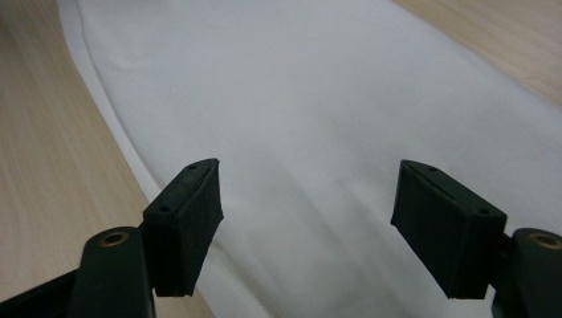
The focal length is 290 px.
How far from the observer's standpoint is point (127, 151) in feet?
0.533

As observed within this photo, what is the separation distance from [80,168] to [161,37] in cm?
10.3

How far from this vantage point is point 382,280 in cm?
12.5

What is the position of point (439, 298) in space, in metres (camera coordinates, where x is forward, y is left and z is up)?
(0.118, -0.066, -0.057)

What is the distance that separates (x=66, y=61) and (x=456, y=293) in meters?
0.252

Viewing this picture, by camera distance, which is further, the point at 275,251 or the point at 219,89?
the point at 219,89

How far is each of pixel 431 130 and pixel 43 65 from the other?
25.5 centimetres

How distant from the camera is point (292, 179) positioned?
0.148 meters

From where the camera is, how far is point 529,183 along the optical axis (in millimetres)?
139

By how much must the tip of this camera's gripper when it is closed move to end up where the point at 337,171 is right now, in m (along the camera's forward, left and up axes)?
(0.036, -0.021, 0.002)

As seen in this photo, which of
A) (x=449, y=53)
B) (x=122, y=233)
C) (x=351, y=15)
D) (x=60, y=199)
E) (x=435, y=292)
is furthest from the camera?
(x=351, y=15)

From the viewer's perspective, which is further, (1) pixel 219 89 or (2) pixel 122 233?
(1) pixel 219 89

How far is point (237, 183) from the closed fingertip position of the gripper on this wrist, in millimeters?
48

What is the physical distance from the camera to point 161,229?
2.64 inches

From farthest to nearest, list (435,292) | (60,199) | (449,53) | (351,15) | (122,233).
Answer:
(351,15)
(449,53)
(60,199)
(435,292)
(122,233)

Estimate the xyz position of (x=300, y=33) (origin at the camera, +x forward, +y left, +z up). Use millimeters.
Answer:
(192, -14, 85)

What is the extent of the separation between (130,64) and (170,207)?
16.1cm

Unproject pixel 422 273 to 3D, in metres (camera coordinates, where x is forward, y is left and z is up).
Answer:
(0.125, -0.062, -0.049)

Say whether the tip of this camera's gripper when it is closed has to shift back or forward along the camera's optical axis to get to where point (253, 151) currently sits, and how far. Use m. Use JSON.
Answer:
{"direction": "forward", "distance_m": 0.044}

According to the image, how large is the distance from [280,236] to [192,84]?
0.359ft

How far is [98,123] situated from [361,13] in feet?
0.607

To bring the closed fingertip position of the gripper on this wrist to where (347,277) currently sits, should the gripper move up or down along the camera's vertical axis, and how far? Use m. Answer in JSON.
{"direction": "down", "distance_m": 0.043}

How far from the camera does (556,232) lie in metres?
0.128

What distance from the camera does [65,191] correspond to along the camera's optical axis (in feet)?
0.505

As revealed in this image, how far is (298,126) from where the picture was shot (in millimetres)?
161

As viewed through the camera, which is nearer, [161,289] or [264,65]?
[161,289]

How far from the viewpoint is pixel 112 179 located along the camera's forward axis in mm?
155
